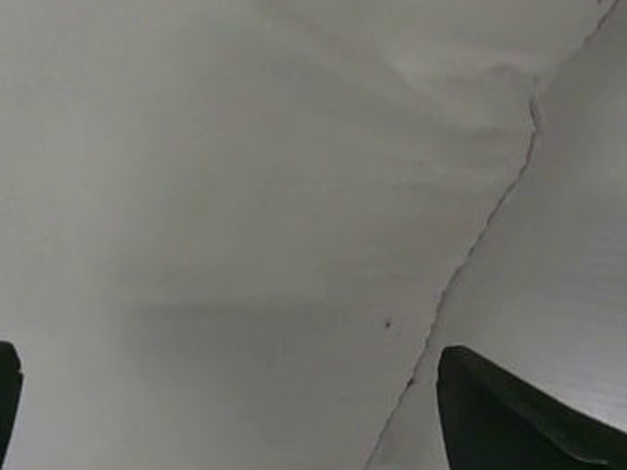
- How much farther away does pixel (557, 155) sit than the pillow at pixel (200, 101) (centimeters)? Return JSON.
- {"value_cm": 9.7}
- what depth is pixel (195, 373) at
Give it in centimeters. Return JSON.
- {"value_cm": 22.8}
- dist pixel (405, 112) to the pillow at pixel (200, 101) (centimeters)? Return JSON.
- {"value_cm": 5.8}
- How far away from the viewer does pixel (206, 165) sit (centimeters)? Return JSON.
- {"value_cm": 21.2}
